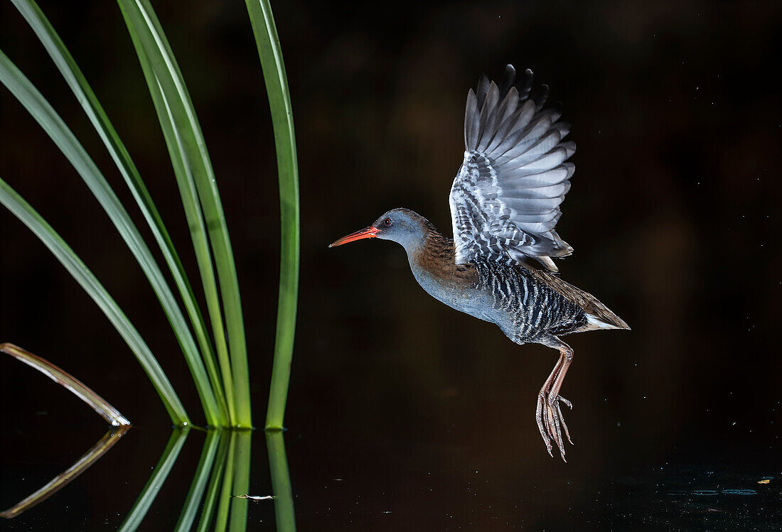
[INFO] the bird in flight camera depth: 0.92 meters
